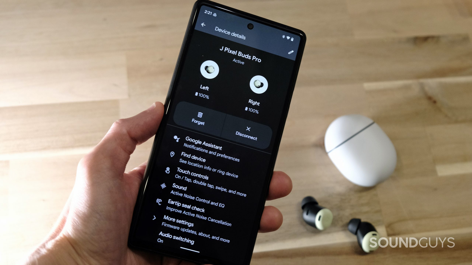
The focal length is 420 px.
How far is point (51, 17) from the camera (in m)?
0.359
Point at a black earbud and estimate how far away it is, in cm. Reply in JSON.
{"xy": [315, 213], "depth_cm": 31.0}
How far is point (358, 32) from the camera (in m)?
0.374
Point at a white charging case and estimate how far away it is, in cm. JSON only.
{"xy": [360, 150], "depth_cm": 31.4}
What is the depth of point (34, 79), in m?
0.344
